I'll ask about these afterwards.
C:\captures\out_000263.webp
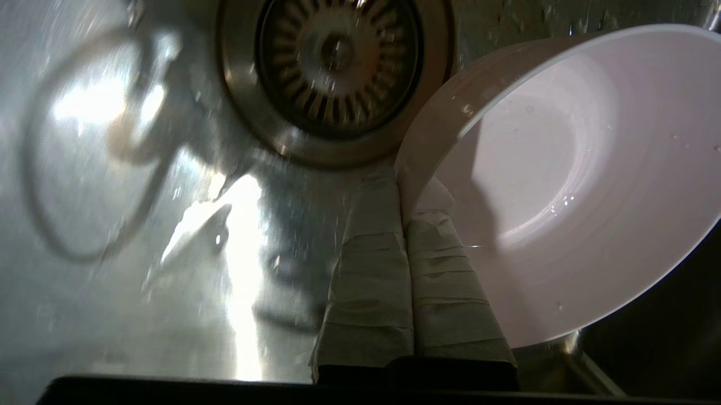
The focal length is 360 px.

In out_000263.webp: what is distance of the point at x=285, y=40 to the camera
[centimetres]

approximately 19.5 centimeters

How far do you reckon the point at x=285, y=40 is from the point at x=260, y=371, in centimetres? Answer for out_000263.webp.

approximately 23.1 centimeters

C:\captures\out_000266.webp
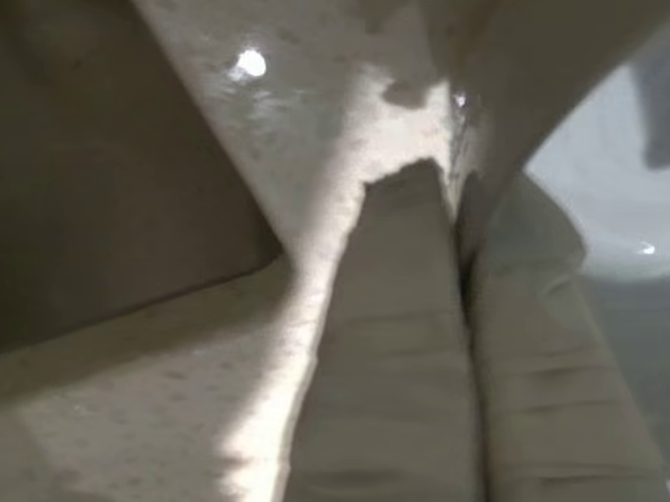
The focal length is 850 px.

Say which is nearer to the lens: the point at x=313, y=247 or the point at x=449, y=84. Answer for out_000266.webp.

the point at x=449, y=84

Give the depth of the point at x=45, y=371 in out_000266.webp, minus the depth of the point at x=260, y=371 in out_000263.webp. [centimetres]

-6.6 centimeters

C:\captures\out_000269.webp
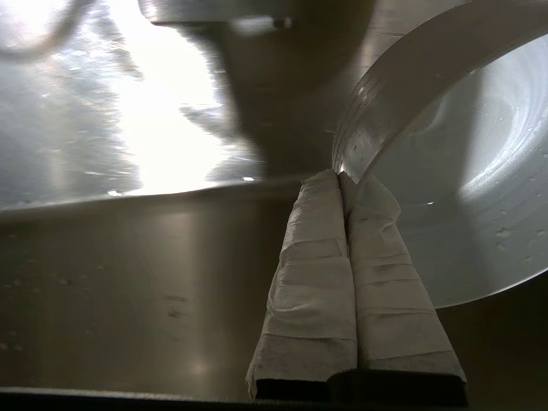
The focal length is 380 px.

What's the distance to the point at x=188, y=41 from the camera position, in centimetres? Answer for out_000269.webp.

approximately 20.1 centimeters

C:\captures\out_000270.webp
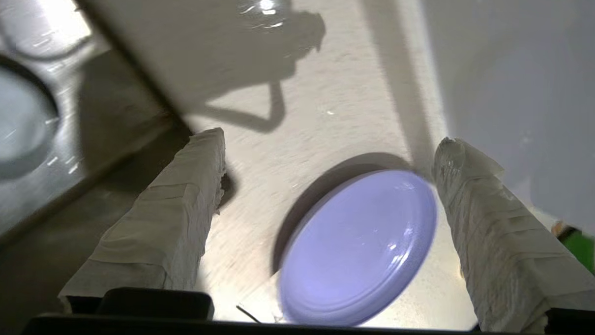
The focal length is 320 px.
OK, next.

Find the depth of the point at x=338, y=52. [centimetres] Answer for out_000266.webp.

approximately 14.6 centimeters

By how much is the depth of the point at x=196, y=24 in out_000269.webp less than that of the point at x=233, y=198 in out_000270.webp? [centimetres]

7.3 centimeters

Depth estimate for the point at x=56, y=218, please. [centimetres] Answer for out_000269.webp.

approximately 25.2 centimeters

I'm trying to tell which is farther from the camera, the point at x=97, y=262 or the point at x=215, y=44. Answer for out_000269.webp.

the point at x=97, y=262

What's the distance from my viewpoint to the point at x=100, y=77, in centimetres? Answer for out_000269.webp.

approximately 20.6 centimeters

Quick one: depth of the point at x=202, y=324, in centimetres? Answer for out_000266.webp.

approximately 19.8 centimeters

